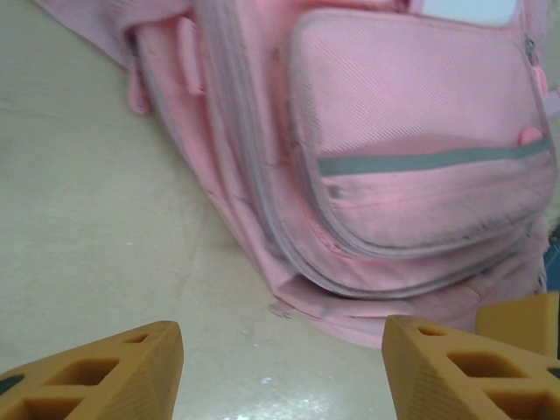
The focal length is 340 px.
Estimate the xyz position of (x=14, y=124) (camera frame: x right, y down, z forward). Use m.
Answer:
(-0.131, -0.042, 0.169)

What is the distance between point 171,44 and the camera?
18.0 centimetres

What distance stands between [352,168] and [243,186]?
0.190 feet

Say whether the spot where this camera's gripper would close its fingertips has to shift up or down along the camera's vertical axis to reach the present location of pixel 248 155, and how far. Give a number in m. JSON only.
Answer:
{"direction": "up", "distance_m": 0.061}

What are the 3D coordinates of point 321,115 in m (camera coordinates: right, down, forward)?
(0.023, -0.047, 0.176)

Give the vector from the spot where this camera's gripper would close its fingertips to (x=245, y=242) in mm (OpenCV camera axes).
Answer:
(-18, -15, 97)

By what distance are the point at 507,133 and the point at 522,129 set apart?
0.021 metres

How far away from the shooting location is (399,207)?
189mm

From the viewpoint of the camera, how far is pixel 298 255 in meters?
0.183

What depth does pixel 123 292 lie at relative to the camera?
0.186m

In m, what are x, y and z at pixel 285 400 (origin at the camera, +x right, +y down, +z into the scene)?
(0.006, 0.128, 0.225)

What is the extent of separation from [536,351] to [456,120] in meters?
0.136

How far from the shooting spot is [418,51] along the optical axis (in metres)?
0.207

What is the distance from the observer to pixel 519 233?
9.96 inches

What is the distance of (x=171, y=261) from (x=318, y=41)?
147 millimetres

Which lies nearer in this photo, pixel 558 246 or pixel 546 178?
pixel 546 178

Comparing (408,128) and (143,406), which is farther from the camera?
(408,128)

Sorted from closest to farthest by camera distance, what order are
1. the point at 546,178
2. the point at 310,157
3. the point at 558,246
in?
the point at 310,157 < the point at 546,178 < the point at 558,246

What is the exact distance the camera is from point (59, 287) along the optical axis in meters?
0.173

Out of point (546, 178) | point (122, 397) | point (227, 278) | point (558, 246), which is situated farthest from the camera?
point (558, 246)

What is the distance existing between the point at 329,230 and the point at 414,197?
5.5cm

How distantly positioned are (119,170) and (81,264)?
5.4cm

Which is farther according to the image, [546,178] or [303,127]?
[546,178]

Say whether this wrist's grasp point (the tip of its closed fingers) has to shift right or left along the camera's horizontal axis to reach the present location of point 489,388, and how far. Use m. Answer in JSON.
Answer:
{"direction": "right", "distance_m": 0.036}

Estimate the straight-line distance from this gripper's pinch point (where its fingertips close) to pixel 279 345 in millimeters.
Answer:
143

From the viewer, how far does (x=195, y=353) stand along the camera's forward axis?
0.201m

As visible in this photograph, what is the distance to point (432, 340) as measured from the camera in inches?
2.91
